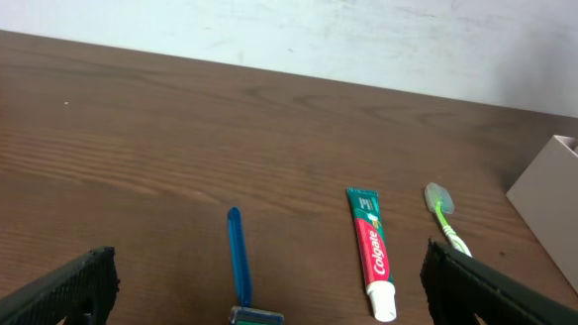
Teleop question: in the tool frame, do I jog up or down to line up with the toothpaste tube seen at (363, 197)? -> In the gripper frame, pointing straight at the toothpaste tube seen at (363, 197) requires the gripper to move down.
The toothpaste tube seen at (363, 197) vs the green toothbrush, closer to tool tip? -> Among the toothpaste tube and the green toothbrush, the end effector's fingertips are closer to the toothpaste tube.
